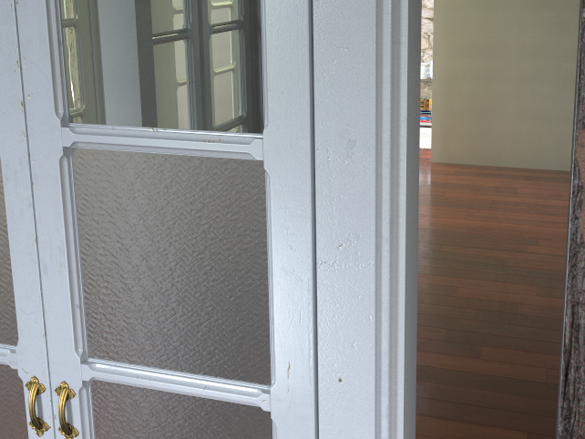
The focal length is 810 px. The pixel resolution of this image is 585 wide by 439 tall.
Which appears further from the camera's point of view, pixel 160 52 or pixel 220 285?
pixel 220 285

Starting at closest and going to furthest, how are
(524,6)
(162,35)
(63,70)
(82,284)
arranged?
1. (162,35)
2. (63,70)
3. (82,284)
4. (524,6)

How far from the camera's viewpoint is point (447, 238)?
5.63 meters

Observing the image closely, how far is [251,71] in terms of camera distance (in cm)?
123

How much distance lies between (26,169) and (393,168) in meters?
0.64

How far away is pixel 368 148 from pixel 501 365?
2.96 metres

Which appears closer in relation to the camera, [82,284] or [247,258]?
[247,258]

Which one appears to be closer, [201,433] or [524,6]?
[201,433]

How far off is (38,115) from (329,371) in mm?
643

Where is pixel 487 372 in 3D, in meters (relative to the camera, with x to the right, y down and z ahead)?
(0.92, 0.72, 3.82)

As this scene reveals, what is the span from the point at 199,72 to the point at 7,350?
676mm

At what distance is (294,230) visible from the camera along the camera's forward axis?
127cm

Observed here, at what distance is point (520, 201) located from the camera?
6418mm

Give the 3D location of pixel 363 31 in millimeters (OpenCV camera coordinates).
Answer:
(100, -266, 1123)

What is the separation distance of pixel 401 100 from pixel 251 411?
600mm

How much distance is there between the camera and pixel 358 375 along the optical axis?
1.29 m

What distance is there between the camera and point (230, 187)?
1301mm

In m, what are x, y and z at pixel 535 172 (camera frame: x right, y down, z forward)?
(2.22, -0.43, 7.27)

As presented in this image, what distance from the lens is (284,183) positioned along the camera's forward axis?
1.25 meters

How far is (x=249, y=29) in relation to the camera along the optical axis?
3.97 feet

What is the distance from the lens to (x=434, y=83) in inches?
295

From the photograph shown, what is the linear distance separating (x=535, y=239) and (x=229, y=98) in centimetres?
466

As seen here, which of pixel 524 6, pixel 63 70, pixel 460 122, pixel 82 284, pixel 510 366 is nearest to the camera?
pixel 63 70
